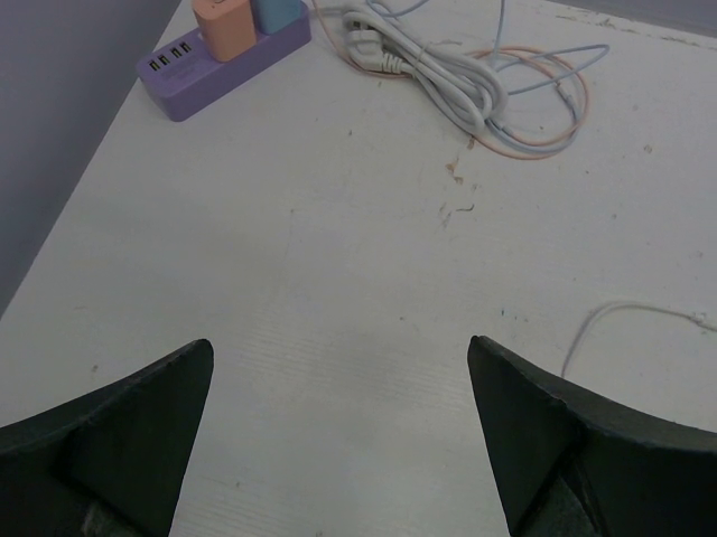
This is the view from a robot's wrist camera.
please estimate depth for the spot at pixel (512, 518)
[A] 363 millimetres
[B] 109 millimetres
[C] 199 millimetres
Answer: B
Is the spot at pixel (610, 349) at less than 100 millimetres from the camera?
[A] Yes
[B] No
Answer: B
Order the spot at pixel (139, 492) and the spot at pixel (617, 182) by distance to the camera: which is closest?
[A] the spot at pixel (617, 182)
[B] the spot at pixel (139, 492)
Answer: B
